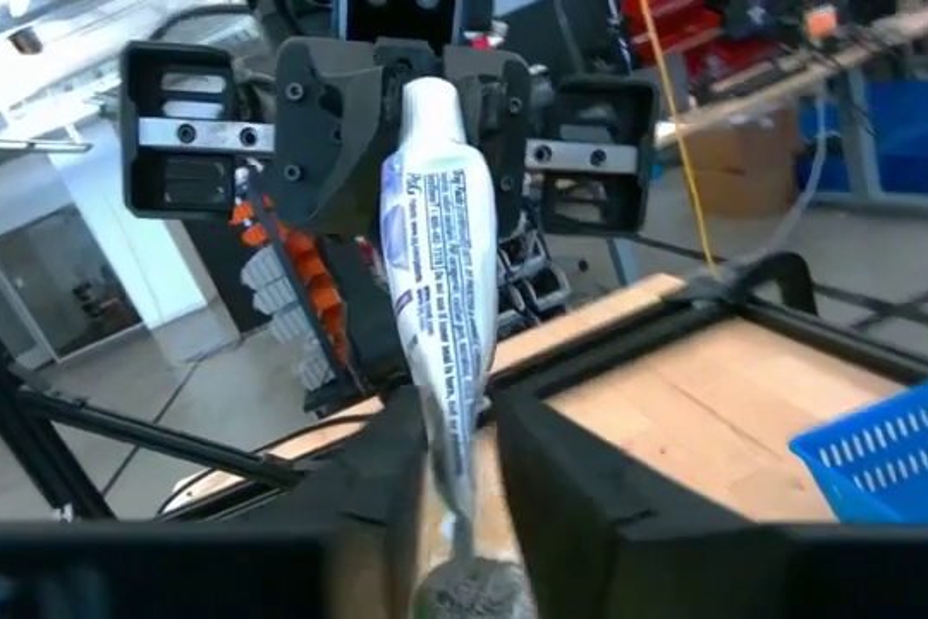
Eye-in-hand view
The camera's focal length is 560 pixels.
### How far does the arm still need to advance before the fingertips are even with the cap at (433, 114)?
0.025 metres

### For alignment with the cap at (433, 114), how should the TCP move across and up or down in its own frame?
left: 0.005 metres / up: 0.054 metres

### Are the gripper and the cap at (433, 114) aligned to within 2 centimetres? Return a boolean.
false

